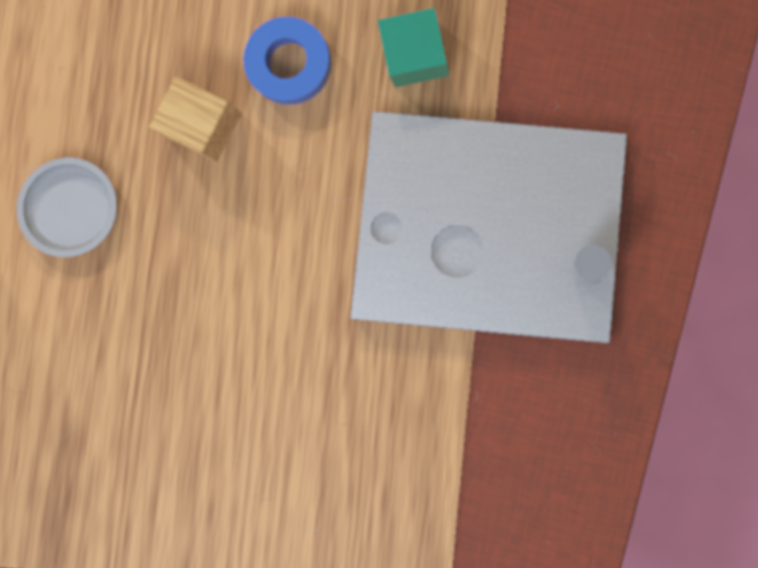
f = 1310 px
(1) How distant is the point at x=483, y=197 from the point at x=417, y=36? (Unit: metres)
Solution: 0.129
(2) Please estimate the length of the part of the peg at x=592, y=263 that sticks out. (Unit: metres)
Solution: 0.052
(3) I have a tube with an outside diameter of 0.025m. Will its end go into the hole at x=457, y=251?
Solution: Yes.
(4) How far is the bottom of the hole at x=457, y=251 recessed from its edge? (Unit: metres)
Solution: 0.006
